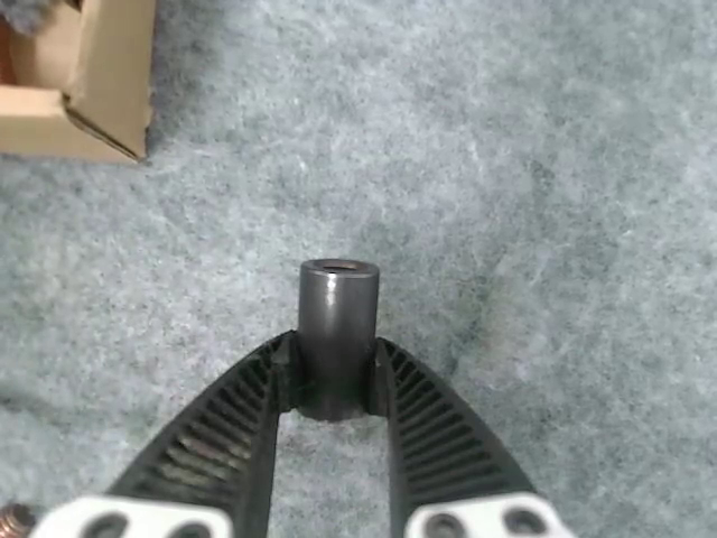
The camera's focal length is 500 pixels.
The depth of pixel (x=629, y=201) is 6 in.
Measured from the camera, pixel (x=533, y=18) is 6 in away.
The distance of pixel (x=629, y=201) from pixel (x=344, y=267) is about 3 in.
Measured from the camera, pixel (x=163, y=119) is 6 in away.
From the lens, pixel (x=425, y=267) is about 6 in away.
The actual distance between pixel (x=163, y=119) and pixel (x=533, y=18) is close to 4 in.
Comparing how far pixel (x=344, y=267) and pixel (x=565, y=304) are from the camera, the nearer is pixel (x=344, y=267).
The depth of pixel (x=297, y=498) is 5 in.
